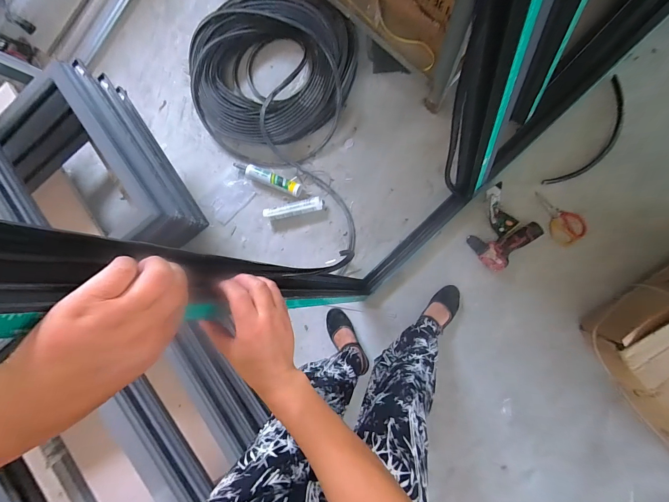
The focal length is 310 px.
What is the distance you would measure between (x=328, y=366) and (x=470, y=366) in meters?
0.512

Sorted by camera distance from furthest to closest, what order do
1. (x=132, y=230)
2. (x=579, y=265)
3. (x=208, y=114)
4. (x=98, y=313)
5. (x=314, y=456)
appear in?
(x=208, y=114)
(x=579, y=265)
(x=132, y=230)
(x=314, y=456)
(x=98, y=313)

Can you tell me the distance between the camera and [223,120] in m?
1.168

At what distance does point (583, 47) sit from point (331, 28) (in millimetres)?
822

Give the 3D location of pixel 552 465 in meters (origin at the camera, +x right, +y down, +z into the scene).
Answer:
(0.743, 0.729, 1.048)

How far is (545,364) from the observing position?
1020mm

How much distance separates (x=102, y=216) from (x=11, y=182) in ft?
1.619

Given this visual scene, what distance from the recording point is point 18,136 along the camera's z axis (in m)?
0.892

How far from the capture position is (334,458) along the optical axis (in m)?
0.328

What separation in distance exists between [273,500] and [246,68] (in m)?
1.355

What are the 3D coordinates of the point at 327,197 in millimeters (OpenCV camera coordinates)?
(-27, -206, 1180)

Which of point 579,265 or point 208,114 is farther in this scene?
point 208,114

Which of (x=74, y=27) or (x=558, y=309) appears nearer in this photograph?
(x=558, y=309)

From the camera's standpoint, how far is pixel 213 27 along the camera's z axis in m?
1.136

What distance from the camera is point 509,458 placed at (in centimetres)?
109.5

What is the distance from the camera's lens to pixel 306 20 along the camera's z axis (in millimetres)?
1111

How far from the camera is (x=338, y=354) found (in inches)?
41.22

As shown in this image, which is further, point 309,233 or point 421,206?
point 309,233

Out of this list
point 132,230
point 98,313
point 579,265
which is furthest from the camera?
point 579,265

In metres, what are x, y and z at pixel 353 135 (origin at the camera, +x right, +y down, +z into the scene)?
(0.071, -0.433, 1.157)

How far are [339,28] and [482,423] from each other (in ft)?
4.906

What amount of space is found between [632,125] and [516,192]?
40.7 cm

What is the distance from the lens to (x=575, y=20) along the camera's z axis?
61.7 centimetres
